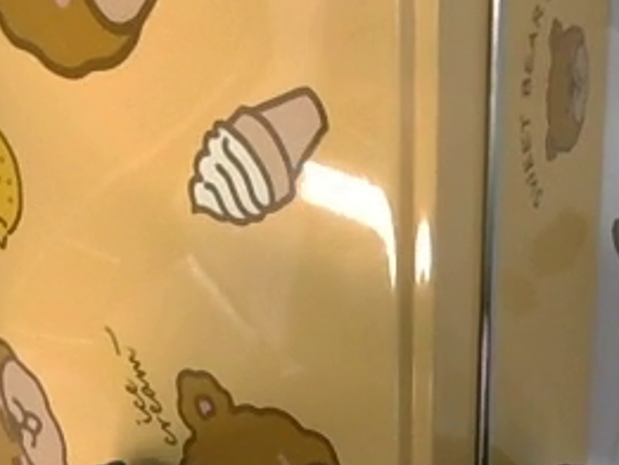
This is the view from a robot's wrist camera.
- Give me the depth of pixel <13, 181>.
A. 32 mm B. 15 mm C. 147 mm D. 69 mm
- C
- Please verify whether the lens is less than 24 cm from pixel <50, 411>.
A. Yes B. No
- A
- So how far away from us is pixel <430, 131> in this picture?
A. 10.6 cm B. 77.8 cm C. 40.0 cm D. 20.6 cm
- A
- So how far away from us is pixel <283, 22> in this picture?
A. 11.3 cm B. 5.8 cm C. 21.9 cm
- A
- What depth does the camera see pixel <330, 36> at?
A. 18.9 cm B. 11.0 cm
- B
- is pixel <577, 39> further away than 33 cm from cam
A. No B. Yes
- A
